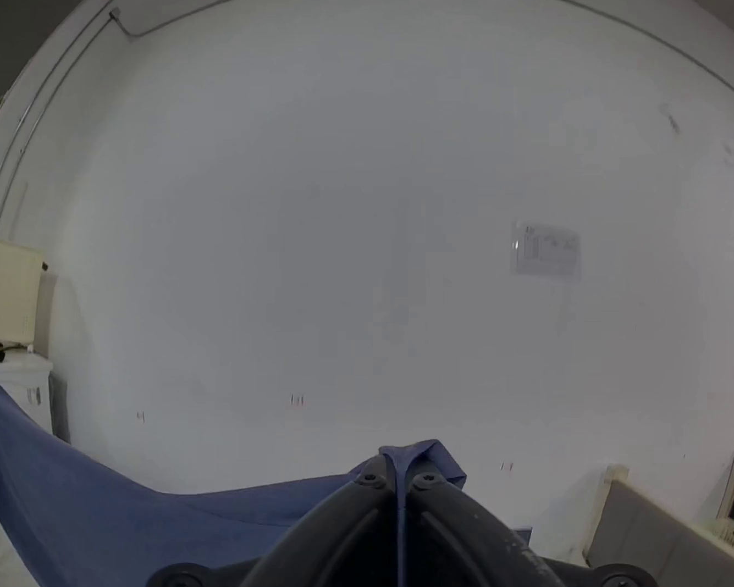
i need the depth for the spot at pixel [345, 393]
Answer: about 81.3 centimetres
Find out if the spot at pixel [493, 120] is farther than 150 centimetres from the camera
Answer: no
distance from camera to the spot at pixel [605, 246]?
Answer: about 77.4 centimetres
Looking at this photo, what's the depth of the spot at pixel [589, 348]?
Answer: about 73.4 centimetres
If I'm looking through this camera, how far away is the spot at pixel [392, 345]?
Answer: about 81.6 centimetres
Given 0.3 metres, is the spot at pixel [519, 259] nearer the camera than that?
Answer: no
